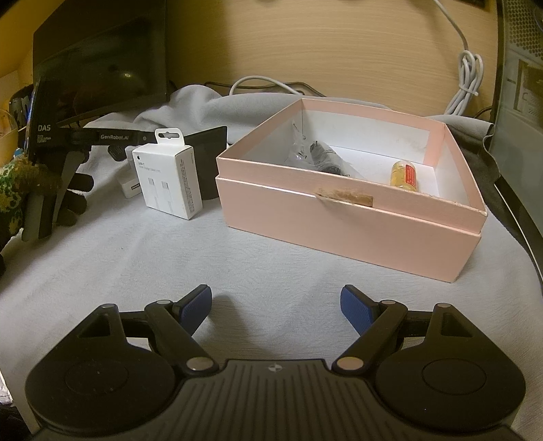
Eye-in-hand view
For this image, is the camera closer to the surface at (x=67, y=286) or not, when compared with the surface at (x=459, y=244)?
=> no
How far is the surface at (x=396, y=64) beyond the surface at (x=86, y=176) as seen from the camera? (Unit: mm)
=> 69
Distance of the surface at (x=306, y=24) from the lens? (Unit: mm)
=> 351
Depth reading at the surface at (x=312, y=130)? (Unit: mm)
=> 334
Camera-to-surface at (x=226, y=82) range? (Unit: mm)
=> 476
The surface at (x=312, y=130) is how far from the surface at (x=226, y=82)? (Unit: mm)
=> 269
